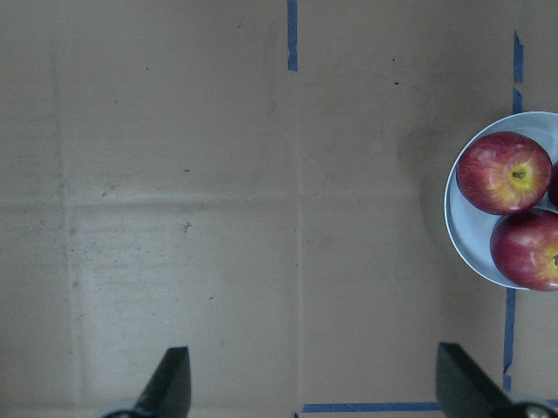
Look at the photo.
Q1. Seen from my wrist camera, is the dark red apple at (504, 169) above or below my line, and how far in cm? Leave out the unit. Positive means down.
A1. -7.3

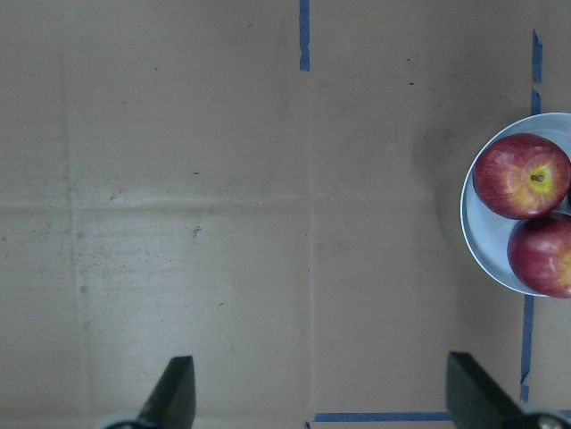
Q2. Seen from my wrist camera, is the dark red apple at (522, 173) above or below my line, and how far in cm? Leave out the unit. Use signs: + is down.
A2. -7.3

